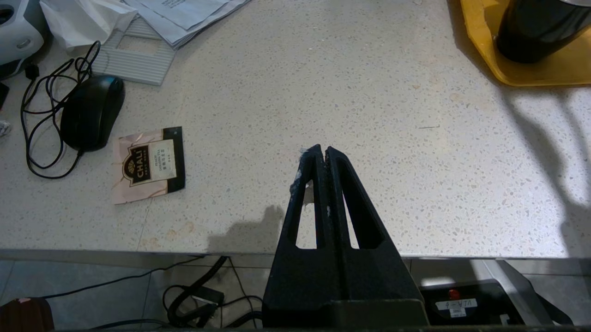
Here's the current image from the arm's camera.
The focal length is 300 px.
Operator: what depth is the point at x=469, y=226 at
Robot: 0.318 m.
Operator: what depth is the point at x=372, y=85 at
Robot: 0.390 m.
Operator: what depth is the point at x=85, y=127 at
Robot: 0.390 m.
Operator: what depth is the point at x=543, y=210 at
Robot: 0.316 m.
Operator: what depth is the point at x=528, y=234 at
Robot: 0.310 m.
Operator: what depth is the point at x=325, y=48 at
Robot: 0.419 m.
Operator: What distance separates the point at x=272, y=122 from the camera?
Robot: 0.386 m.
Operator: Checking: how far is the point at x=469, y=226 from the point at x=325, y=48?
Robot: 0.291 m.
